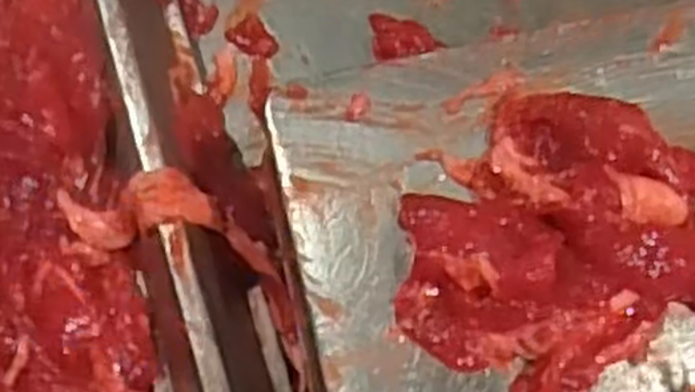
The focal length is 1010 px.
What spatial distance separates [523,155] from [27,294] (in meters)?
0.267

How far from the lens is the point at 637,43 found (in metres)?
0.466

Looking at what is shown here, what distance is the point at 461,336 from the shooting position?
408mm

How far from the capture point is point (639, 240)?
15.84 inches

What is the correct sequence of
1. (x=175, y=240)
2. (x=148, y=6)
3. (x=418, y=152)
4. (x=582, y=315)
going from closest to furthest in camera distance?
(x=582, y=315), (x=418, y=152), (x=175, y=240), (x=148, y=6)

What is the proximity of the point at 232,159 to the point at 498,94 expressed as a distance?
0.188 m

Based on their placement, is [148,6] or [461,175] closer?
[461,175]

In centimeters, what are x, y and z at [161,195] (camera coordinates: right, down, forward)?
(-9.4, 0.0, 51.5)

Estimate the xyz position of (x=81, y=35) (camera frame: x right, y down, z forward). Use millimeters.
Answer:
(-145, -87, 557)

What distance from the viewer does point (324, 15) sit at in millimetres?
634

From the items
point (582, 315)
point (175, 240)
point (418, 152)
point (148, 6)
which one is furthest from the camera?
point (148, 6)

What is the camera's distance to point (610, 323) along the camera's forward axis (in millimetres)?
402

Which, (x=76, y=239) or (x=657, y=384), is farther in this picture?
(x=76, y=239)

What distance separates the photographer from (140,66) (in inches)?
21.85

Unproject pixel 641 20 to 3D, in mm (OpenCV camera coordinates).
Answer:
(138, -83, 472)

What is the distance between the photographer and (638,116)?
43.9 centimetres

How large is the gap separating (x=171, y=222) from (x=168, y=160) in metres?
0.042

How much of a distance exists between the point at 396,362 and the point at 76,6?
28.6cm

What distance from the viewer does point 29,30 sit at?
55.2 cm

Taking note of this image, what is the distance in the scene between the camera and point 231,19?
24.83 inches

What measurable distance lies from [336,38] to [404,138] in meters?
0.190

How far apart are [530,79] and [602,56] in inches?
1.47
